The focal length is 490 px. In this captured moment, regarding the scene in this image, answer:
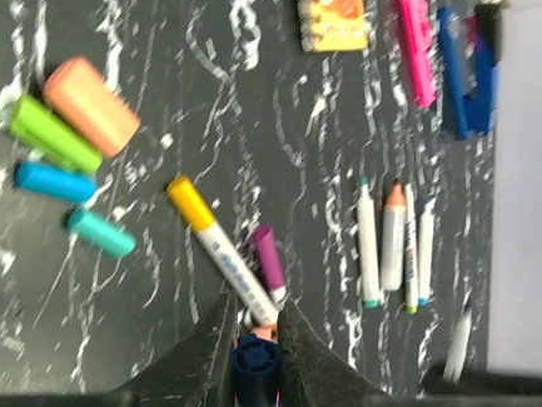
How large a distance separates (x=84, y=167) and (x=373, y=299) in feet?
0.931

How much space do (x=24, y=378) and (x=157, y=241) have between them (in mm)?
91

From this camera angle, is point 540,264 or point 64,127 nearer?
point 64,127

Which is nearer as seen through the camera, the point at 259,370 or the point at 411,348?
the point at 259,370

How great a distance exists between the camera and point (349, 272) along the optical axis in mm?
408

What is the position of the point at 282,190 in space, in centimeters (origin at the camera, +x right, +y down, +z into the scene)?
(0.8, -0.8, 34.1)

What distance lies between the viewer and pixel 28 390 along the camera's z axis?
20.3 cm

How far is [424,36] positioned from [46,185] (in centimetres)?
41.1

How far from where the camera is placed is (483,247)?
0.694 m

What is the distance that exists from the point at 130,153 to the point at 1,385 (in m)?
0.120

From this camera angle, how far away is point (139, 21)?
254 mm

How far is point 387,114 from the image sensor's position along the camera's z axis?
463 millimetres

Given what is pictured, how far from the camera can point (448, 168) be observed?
1.920 feet

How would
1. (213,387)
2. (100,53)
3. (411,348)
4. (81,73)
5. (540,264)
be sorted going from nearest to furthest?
(213,387), (81,73), (100,53), (411,348), (540,264)

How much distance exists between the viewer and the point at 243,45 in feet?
1.028

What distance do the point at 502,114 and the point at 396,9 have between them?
1.248 feet

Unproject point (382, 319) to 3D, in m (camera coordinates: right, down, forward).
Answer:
(0.105, 0.110, 0.456)

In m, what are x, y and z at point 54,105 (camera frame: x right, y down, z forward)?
(-0.091, -0.041, 0.208)

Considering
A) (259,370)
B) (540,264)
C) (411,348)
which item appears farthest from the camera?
(540,264)

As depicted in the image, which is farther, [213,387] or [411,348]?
[411,348]

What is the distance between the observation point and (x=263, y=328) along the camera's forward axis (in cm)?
31.4

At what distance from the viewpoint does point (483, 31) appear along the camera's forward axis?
54.4 cm

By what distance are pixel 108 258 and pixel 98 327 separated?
3.3cm
